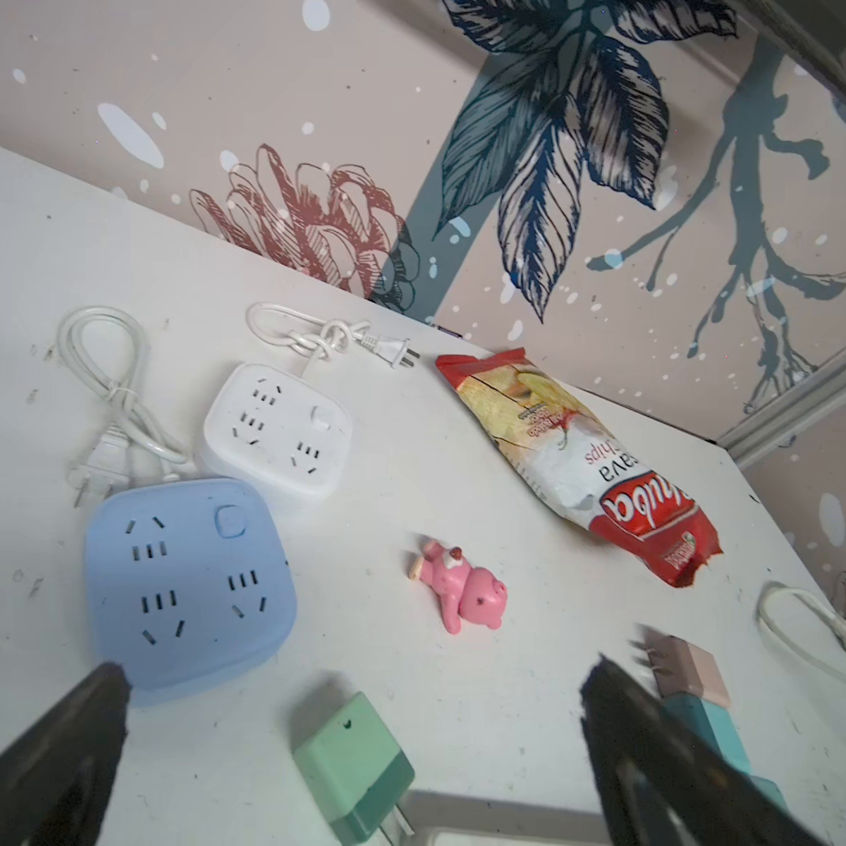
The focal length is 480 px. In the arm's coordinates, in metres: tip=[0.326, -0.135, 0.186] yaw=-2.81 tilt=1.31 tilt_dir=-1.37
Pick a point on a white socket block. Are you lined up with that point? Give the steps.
White socket block: pixel (278, 430)
Where the gripper would land if lowered straight down: (169, 829)
Gap right in the image ≈ 0.014 m
Gap up in the image ≈ 0.195 m
Image right, in the arm's axes = (cos(yaw), sin(yaw)) = (cos(-2.81), sin(-2.81)) = (-0.946, -0.326)
Image up, in the arm's axes = (-sin(yaw), cos(yaw)) = (0.326, -0.946)
Move = gap right × image right + gap up × image up = 0.014 × (-0.946, -0.326) + 0.195 × (0.326, -0.946) = (0.050, -0.189) m
New position = tip + move = (0.326, -0.135) + (0.050, -0.189) = (0.376, -0.324) m
Length of the move = √(0.050² + (-0.189)²) = 0.196 m
Lined up (within 0.02 m)? 0.196 ≥ 0.02, so no
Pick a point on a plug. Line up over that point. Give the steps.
Plug: pixel (390, 347)
Where the gripper would land if lowered straight down: (169, 829)
Gap right in the image ≈ 0.117 m
Gap up in the image ≈ 0.350 m
Image right, in the arm's axes = (cos(yaw), sin(yaw)) = (cos(-2.81), sin(-2.81)) = (-0.946, -0.326)
Image up, in the arm's axes = (-sin(yaw), cos(yaw)) = (0.326, -0.946)
Move = gap right × image right + gap up × image up = 0.117 × (-0.946, -0.326) + 0.350 × (0.326, -0.946) = (0.003, -0.369) m
New position = tip + move = (0.326, -0.135) + (0.003, -0.369) = (0.329, -0.504) m
Length of the move = √(0.003² + (-0.369)²) = 0.369 m
Lined up already (within 0.02 m)? 0.369 ≥ 0.02, so no
